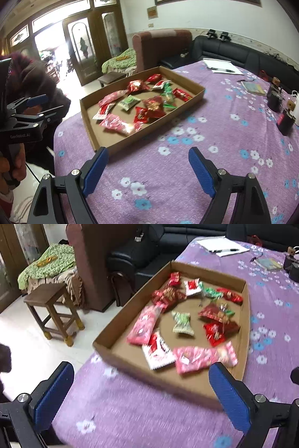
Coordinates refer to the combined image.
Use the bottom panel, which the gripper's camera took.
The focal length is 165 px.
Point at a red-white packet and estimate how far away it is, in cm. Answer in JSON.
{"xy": [158, 349], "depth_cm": 23.7}
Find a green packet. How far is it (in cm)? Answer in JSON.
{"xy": [182, 323], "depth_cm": 26.1}
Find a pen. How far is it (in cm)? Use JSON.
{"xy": [224, 249], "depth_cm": 56.2}
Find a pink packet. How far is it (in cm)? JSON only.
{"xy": [200, 356], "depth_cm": 21.5}
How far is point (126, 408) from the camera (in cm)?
18.6
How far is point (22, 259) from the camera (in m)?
2.234
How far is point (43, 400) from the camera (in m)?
0.063
